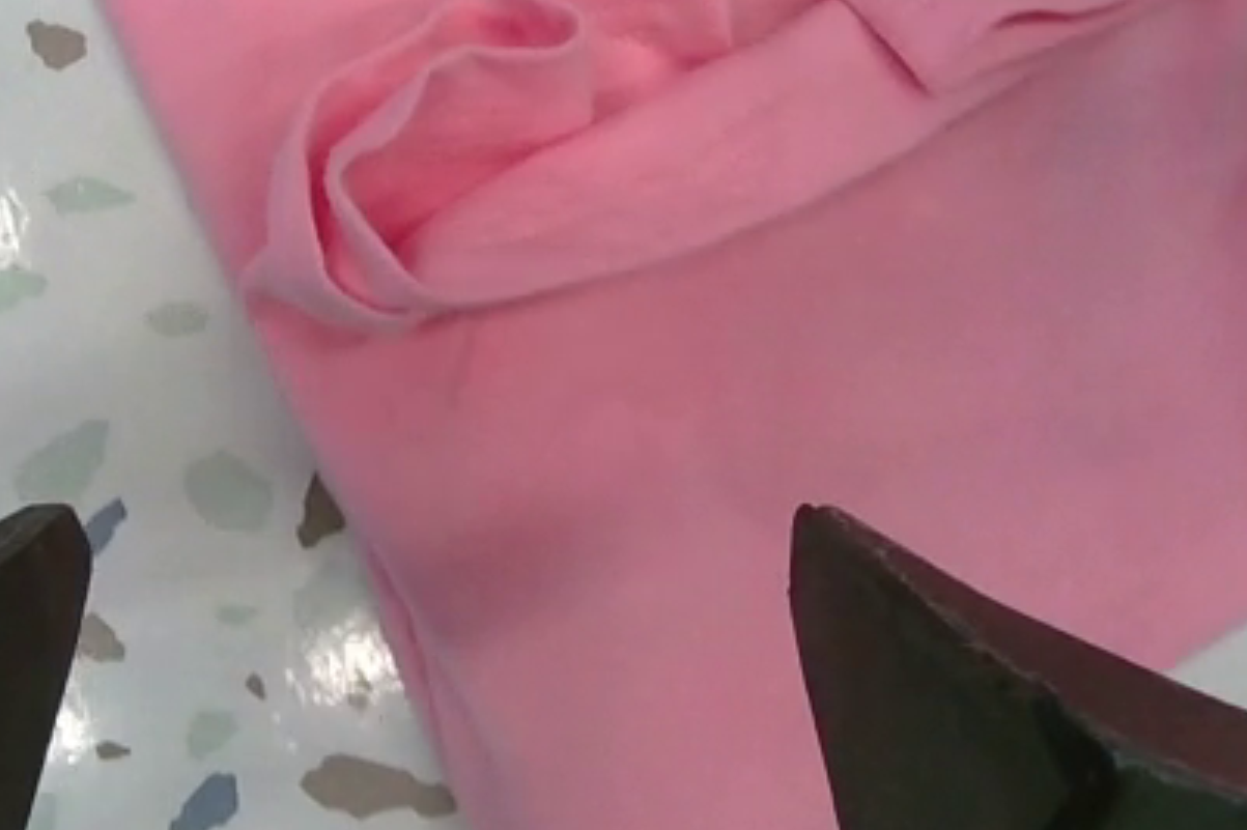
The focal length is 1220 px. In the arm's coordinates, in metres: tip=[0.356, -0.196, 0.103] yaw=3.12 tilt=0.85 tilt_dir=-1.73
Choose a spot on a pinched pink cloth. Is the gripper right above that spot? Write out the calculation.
Pinched pink cloth: at (704, 23)
Going straight down, the gripper lands at: (375, 453)
Offset right in the picture ~ 0.062 m
Offset up in the picture ~ 0.085 m
Picture right, in the arm's axes = (cos(yaw), sin(yaw)) = (cos(3.12), sin(3.12)) = (-1.000, 0.022)
Picture up, in the arm's axes = (-sin(yaw), cos(yaw)) = (-0.022, -1.000)
Move = offset right * picture right + offset up * picture up = 0.062 * (-1.000, 0.022) + 0.085 * (-0.022, -1.000) = (-0.064, -0.084) m
New position = tip + move = (0.356, -0.196) + (-0.064, -0.084) = (0.292, -0.280) m
Distance to move = sqrt((-0.064)**2 + (-0.084)**2) = 0.106 m
Lined up (within 0.02 m)? 0.106 >= 0.02, so no
